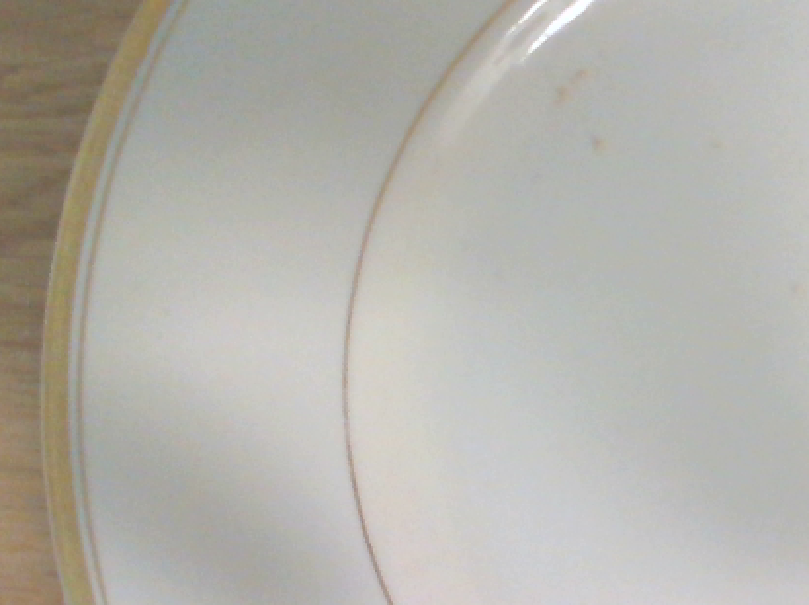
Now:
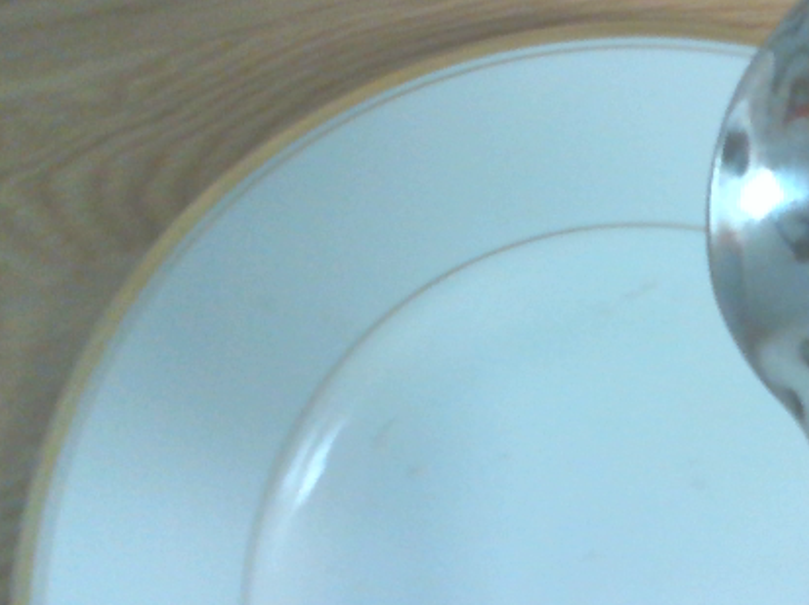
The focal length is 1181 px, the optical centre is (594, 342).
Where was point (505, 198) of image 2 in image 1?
out of view
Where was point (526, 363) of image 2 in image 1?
[761, 27]
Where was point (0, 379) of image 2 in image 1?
out of view
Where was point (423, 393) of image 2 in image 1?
[622, 40]
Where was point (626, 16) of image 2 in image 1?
out of view
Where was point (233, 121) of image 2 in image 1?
out of view
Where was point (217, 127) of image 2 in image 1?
out of view
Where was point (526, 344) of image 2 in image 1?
[766, 1]
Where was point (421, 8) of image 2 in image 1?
out of view
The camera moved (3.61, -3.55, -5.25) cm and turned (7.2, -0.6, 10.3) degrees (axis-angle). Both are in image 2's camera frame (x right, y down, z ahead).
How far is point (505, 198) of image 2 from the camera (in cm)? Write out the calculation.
In image 1: out of view, so can't triangulate
Estimated depth ≈ 24.7 cm
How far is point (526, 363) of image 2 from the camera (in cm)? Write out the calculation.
In image 1: (761, 27)
Lens distortion: small
Corrected for the turn = (761, 27) rotated by (-7.2, 0.6, -10.3) degrees = (725, 156)
Shift in y = 156 − 363 = -207 px
Pixels from centre = 156 − 342 = -186 px
Depth = (focal length × move down − pixels from centre × move ahead) ÷ shift = (1181 × (-3.55) − (-186) × (-5.25)) ÷ (-207) = (-4192.55 − 976.5) ÷ (-207) = -5169.05 ÷ (-207) = 25.0 cm
